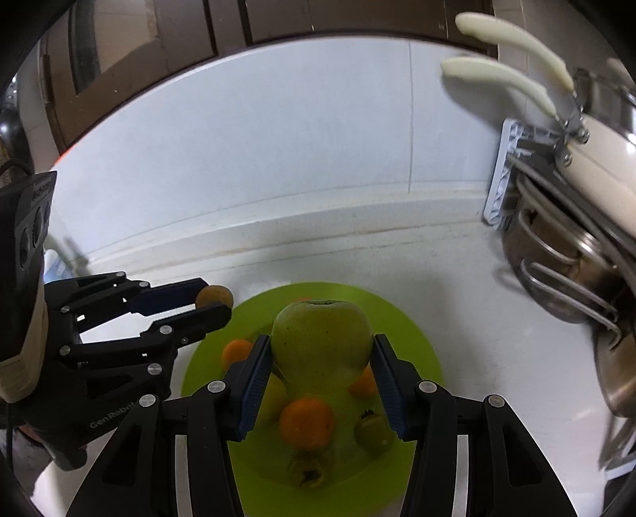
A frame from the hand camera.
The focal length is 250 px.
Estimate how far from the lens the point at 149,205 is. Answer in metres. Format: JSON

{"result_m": 0.272}

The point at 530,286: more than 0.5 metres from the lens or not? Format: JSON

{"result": false}

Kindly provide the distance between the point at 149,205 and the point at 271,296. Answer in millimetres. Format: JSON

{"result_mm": 226}

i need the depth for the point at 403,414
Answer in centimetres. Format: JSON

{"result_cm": 6.7}

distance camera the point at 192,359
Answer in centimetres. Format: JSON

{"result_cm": 19.8}

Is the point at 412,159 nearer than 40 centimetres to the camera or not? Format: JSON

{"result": true}

